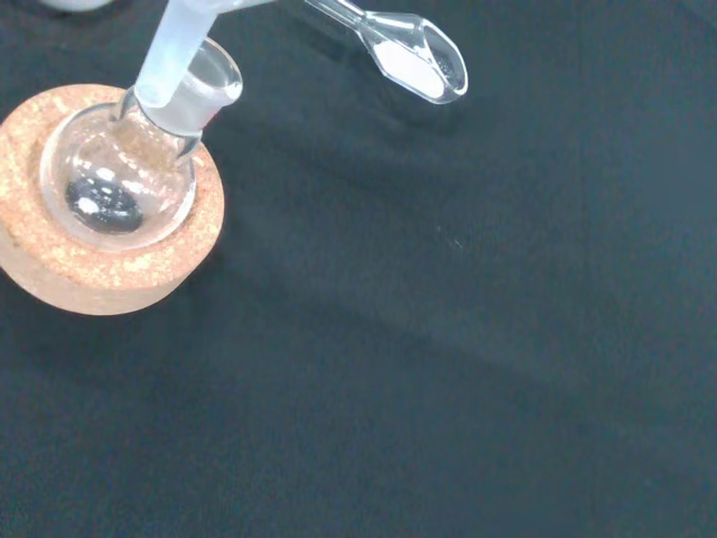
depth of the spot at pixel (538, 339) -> about 14.5 in
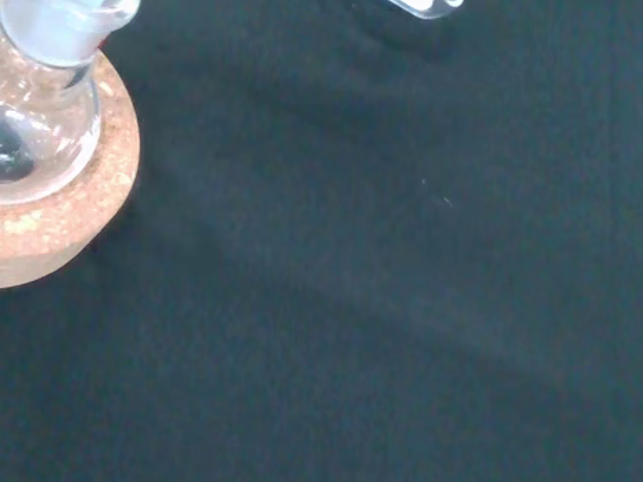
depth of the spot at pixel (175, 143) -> about 11.2 in
